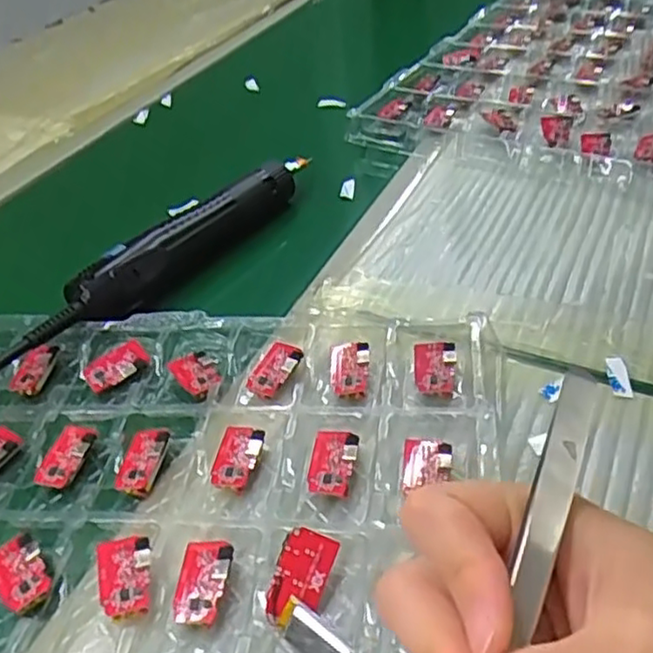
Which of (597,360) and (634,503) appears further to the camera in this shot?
(597,360)

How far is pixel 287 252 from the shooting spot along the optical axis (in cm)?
53.6

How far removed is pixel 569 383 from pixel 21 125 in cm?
59.5

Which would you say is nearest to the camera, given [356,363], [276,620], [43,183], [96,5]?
[276,620]

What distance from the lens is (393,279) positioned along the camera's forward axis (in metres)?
0.436

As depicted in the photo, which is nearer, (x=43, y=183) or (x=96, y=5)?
(x=43, y=183)

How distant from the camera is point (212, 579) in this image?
27.9cm

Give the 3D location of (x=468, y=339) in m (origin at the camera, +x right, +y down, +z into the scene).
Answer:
(0.077, 0.007, 0.372)

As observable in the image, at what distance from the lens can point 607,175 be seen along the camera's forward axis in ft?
1.647

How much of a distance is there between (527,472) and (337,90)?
3.012 ft

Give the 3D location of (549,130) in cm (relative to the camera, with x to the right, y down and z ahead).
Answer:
(18.2, -16.0, 55.8)

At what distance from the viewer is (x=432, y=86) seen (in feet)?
2.202

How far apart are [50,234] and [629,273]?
525 millimetres

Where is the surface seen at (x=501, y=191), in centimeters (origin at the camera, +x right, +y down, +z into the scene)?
(13.3, -10.3, 52.1)

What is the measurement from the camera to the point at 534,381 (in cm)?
36.2

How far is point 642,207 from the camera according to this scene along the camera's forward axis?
48.5 cm

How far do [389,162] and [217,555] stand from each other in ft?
1.358

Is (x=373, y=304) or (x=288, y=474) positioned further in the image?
(x=373, y=304)

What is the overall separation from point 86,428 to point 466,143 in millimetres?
372

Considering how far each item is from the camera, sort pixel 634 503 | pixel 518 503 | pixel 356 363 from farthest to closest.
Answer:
1. pixel 356 363
2. pixel 634 503
3. pixel 518 503

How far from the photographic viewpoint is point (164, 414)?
0.360m

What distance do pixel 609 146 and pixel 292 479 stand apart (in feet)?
1.272

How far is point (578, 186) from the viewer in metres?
0.507
